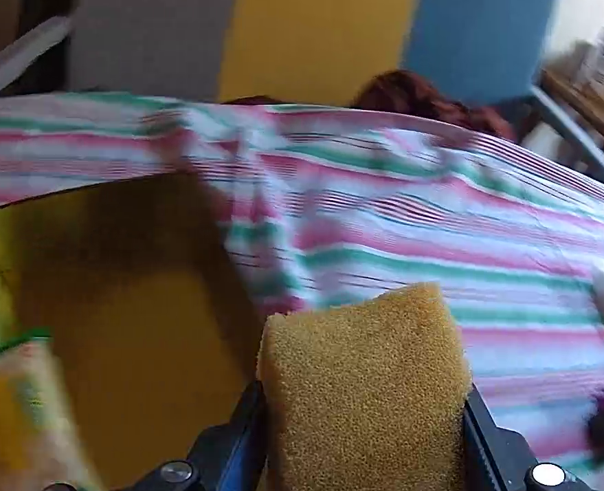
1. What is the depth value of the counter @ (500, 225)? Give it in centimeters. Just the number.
39.9
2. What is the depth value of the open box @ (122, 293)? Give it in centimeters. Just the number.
25.5
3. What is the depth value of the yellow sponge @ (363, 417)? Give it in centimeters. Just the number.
9.3
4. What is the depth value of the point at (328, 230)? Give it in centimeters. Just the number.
32.9
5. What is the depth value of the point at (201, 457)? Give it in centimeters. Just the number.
8.1
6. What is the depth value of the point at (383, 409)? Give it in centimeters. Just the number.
9.4
